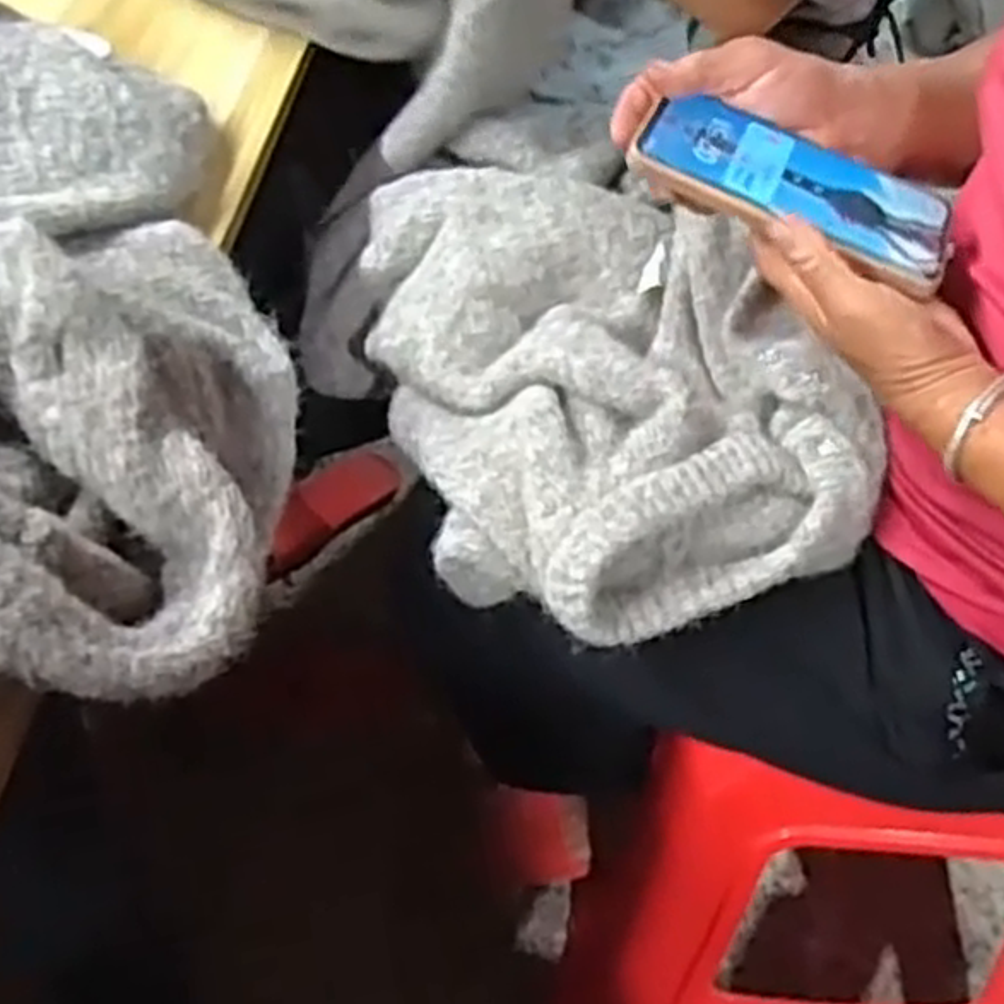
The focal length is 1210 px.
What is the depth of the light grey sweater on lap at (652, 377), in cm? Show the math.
Edge pixels: (389, 417), (882, 417)
True size ≈ 29.3 cm
Size in pixels = 882 − 389 = 493 px
Depth = focal length × true size ÷ size in pixels = 1210 × 29.3 ÷ 493 = 71.9 cm
